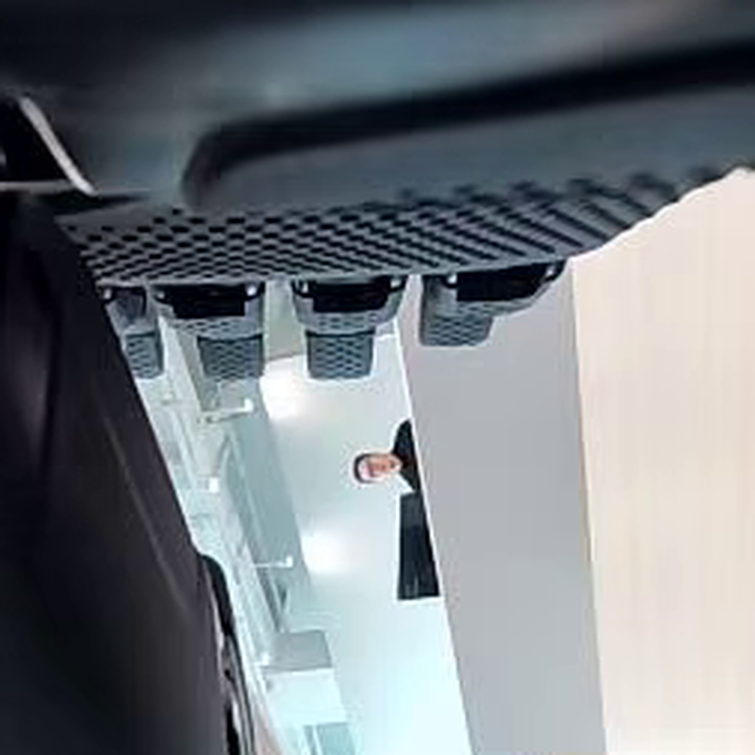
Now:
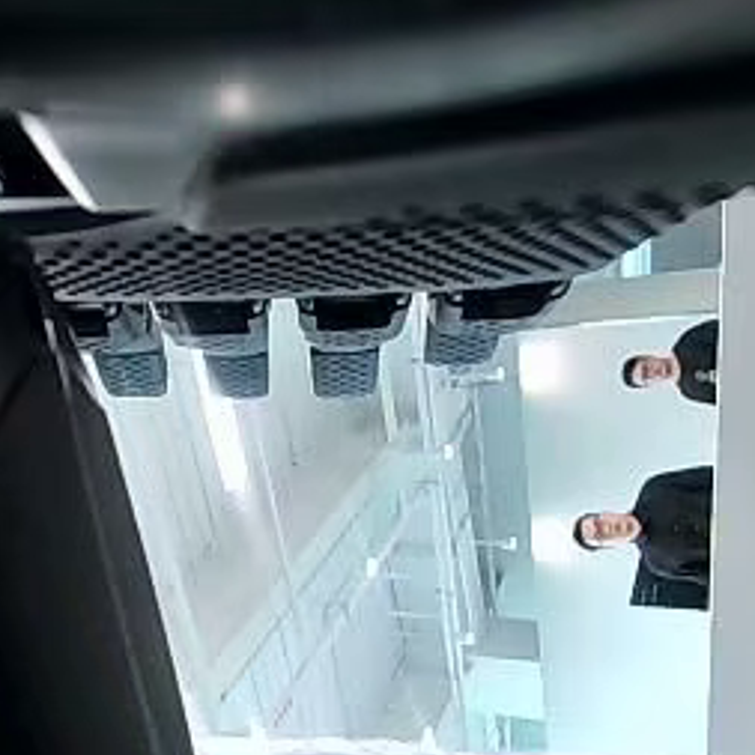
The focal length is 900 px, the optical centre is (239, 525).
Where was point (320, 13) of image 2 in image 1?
on the gripper
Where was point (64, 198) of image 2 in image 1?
on the gripper
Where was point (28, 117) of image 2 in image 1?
on the gripper
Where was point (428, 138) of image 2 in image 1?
on the gripper
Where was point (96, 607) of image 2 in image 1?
on the gripper
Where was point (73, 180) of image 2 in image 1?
on the gripper
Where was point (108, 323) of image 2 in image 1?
on the gripper
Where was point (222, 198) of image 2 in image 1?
on the gripper
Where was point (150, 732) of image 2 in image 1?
on the gripper
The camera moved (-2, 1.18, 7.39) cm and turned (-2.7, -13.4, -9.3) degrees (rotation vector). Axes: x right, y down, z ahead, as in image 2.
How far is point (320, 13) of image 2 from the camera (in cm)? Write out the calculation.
Same point in image 1: it moves with the camera, so can't triangulate
Depth: about 5.0 cm
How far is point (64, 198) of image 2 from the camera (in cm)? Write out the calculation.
Same point in image 1: it moves with the camera, so can't triangulate
Depth: about 6.9 cm
